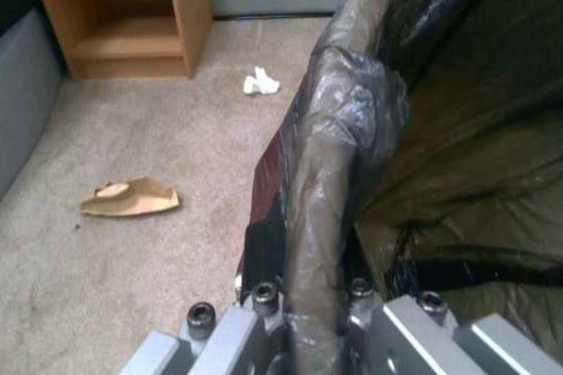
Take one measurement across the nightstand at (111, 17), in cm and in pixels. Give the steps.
Real size ≈ 45.6 cm
Edge pixels: (48, 17), (212, 17)
Apparent size = 212 − 48 = 164 px
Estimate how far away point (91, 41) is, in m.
0.99
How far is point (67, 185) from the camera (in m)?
0.76
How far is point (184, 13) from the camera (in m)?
0.88
